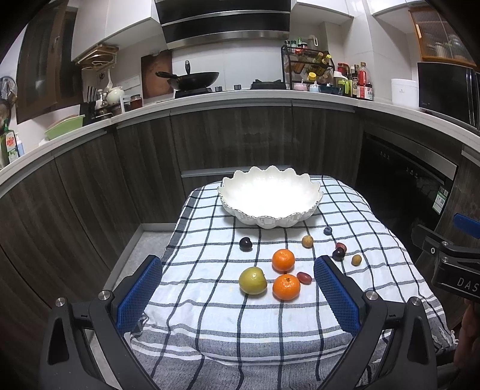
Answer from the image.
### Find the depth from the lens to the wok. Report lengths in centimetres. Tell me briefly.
The image puts the wok at a depth of 86.2cm.

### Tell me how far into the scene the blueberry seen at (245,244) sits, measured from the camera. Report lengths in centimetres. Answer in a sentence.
The camera sees the blueberry seen at (245,244) at a depth of 38.3cm.

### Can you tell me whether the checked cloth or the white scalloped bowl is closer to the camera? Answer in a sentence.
From the camera's viewpoint, the closer of the checked cloth and the white scalloped bowl is the checked cloth.

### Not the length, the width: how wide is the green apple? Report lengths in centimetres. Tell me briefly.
For the green apple, the width is 4.3cm.

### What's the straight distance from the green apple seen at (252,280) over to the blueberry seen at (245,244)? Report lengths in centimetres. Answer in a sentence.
The distance of the green apple seen at (252,280) from the blueberry seen at (245,244) is about 11.5cm.

